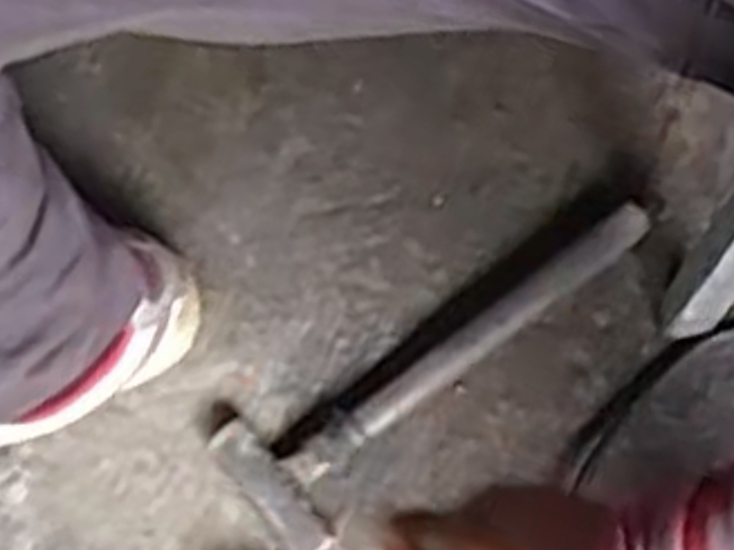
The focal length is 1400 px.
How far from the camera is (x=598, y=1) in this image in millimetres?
432

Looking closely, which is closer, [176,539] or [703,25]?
[703,25]

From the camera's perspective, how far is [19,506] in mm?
764

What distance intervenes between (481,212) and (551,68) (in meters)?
0.093

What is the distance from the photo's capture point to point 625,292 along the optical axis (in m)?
0.766

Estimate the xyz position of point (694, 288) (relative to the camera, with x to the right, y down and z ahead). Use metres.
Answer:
(0.175, 0.007, 0.734)

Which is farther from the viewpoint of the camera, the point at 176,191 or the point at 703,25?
the point at 176,191

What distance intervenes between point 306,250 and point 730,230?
23.4cm

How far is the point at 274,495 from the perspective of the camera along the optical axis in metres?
0.728

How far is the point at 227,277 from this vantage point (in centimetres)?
77.8

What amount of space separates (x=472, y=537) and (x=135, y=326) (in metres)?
0.338

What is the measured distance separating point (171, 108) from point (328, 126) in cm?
8.8

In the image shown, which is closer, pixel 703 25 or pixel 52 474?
pixel 703 25

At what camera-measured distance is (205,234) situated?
2.574 feet

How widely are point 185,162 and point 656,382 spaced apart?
0.288 metres

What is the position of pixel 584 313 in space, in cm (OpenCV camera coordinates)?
(12.0, 2.1, 76.7)

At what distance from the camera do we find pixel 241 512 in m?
0.747

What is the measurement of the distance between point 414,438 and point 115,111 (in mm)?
248

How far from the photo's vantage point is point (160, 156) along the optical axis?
798mm

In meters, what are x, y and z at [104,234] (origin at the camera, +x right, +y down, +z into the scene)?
(-0.119, -0.018, 0.659)

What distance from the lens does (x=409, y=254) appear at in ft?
2.551
